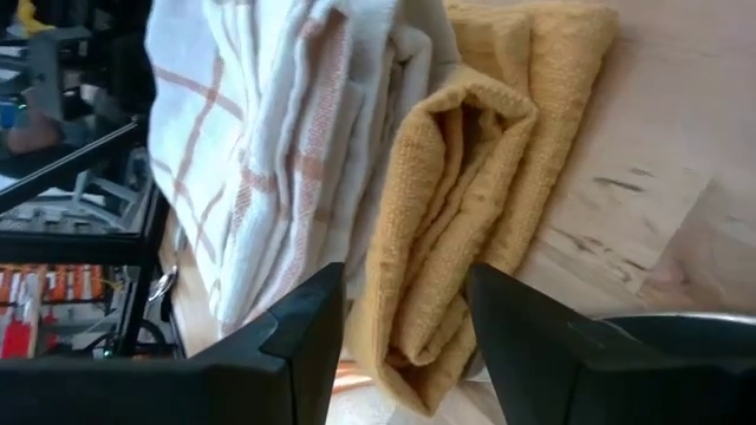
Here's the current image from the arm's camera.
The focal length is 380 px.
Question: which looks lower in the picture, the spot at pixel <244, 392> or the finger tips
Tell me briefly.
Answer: The spot at pixel <244, 392> is lower in the picture.

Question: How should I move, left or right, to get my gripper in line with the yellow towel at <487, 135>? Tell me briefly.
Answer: Easy: right.

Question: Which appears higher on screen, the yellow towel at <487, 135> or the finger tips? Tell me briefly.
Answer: In the photo, the yellow towel at <487, 135> appears higher than the finger tips.

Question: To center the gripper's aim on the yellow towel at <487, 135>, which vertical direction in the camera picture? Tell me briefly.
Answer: Up.

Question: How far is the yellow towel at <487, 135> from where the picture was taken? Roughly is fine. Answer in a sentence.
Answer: The camera is 0.14 m from the yellow towel at <487, 135>.

